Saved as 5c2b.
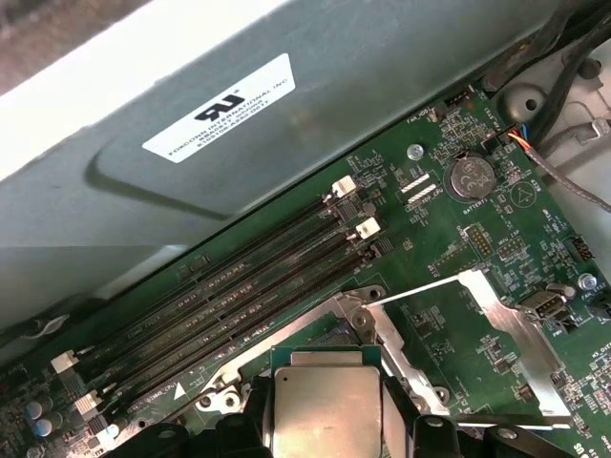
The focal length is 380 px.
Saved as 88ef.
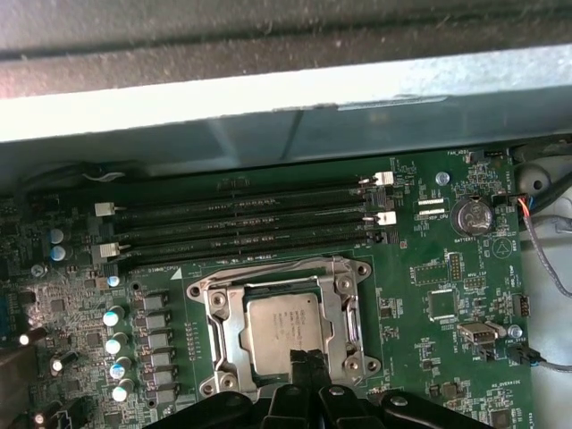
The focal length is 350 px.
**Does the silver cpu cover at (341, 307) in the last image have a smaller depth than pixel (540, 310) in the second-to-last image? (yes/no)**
No

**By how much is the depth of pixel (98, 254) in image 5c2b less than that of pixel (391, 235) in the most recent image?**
2.5 inches

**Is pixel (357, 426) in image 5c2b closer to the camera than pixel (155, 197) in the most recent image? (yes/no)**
Yes

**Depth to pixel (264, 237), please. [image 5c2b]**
Around 6.9 inches

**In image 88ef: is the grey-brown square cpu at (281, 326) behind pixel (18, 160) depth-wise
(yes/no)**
Yes

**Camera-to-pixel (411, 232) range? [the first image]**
Around 7.0 inches

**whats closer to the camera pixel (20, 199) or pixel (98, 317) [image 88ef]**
Pixel (20, 199)

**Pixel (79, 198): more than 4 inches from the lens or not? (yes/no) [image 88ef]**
Yes

